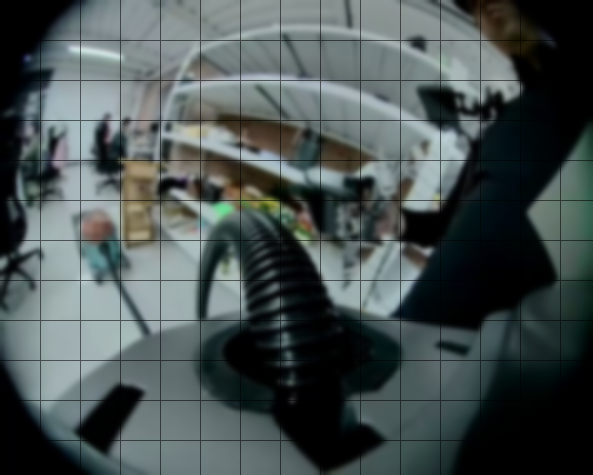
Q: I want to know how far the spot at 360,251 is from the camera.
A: 114.3 cm.
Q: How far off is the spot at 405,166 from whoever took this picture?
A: 82.1 cm.
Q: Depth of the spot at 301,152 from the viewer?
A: 64.7 cm.
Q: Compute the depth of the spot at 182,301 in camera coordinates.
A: 79.4 cm.
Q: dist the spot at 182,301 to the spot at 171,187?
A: 94.1 cm.
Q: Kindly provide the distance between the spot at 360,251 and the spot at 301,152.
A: 90.9 cm.
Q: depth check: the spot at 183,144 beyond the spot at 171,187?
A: Yes.
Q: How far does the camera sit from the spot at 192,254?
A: 103.0 cm.
